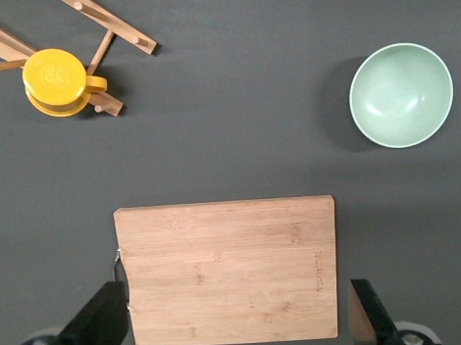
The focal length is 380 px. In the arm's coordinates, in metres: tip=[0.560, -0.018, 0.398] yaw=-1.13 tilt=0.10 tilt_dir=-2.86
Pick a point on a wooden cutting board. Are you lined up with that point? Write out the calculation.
Wooden cutting board: pixel (228, 270)
Where the gripper would land: (260, 152)
Error right in the picture ≈ -0.054 m
Error up in the picture ≈ -0.180 m
Picture right, in the arm's axes = (cos(yaw), sin(yaw)) = (cos(-1.13), sin(-1.13)) = (0.427, -0.904)
Picture up, in the arm's axes = (-sin(yaw), cos(yaw)) = (0.904, 0.427)
Move = error right · picture right + error up · picture up = -0.054 · (0.427, -0.904) + (-0.180) · (0.904, 0.427) = (-0.186, -0.028) m
Goal = tip + move = (0.560, -0.018) + (-0.186, -0.028) = (0.374, -0.046) m
Distance to move = √((-0.186)² + (-0.028)²) = 0.188 m
Lined up (within 0.02 m)? 0.188 ≥ 0.02, so no
